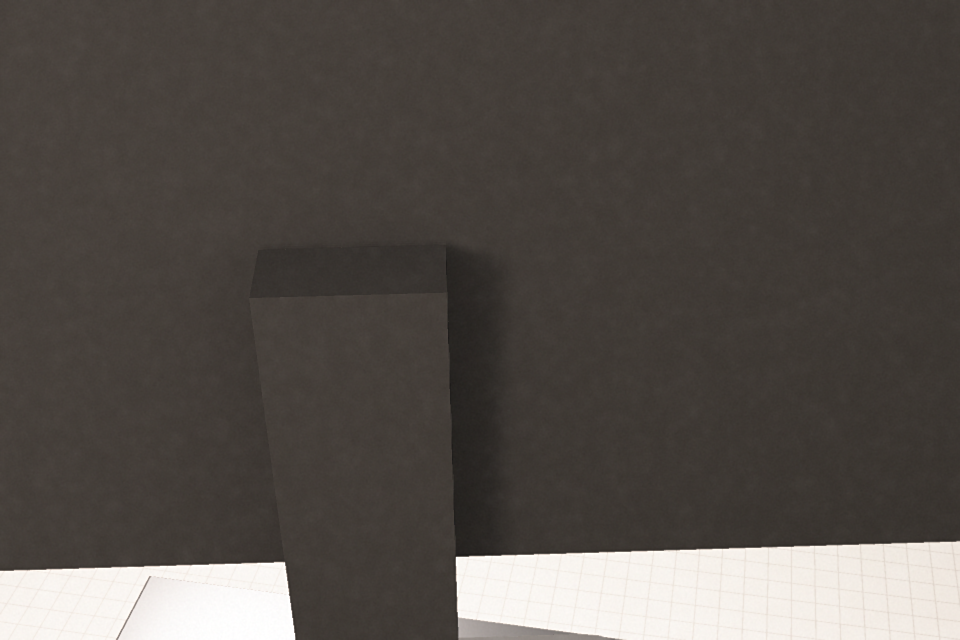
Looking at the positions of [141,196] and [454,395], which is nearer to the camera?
[141,196]

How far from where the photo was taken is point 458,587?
5.698 feet

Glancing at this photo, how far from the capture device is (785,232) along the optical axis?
40.3 centimetres

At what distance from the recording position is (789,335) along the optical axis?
1.395 feet

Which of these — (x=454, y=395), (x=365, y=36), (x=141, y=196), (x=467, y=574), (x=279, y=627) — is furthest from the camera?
(x=467, y=574)

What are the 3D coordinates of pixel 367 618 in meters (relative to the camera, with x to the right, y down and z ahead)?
(-0.038, 0.100, 0.455)

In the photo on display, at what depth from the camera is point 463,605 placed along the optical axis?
1.712 meters

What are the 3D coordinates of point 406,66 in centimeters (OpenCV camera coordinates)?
(-2.0, -6.9, 36.9)

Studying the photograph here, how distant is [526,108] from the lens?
37.7 centimetres

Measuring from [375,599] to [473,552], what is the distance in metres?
0.043

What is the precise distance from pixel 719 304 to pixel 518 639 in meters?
0.265

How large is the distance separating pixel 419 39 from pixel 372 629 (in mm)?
203

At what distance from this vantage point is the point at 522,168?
0.388 metres

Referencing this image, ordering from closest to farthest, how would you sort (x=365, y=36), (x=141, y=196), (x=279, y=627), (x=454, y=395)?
(x=365, y=36) < (x=141, y=196) < (x=454, y=395) < (x=279, y=627)

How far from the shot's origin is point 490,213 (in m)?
0.396

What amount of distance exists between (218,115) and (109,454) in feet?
0.431

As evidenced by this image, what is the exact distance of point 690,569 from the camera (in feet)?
5.765

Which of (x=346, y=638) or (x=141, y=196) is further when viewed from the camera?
(x=346, y=638)

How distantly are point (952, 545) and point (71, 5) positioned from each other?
164.8 centimetres

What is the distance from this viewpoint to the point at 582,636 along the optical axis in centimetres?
62.8

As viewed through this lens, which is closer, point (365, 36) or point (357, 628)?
point (365, 36)

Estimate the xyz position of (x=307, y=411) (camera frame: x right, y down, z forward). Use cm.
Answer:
(-5.1, 2.7, 40.3)

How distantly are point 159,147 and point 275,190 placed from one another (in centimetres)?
3.4
